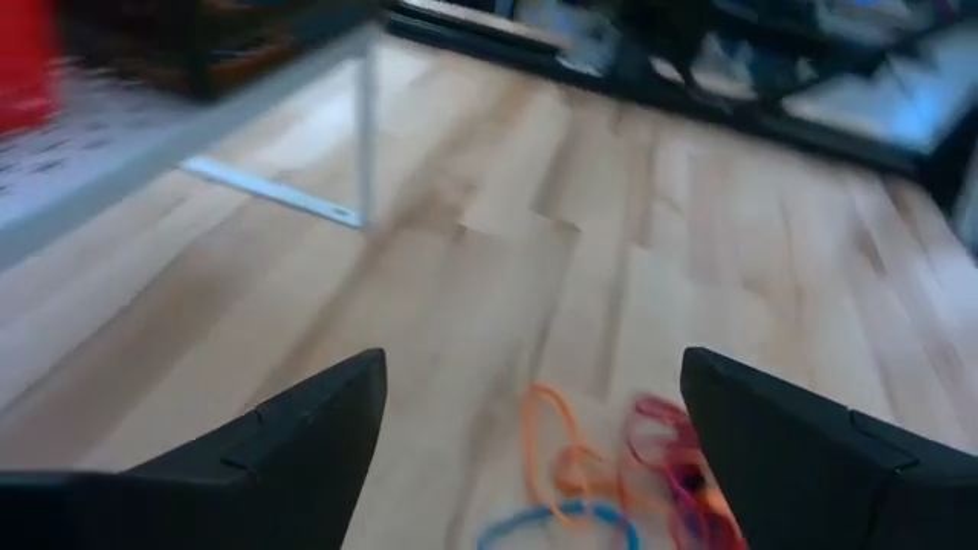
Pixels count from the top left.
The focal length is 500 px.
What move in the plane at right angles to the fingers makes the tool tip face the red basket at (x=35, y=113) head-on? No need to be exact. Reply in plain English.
15 centimetres to the left and 5 centimetres up in the end effector's frame.
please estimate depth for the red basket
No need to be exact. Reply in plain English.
The camera is 15 centimetres from the red basket.
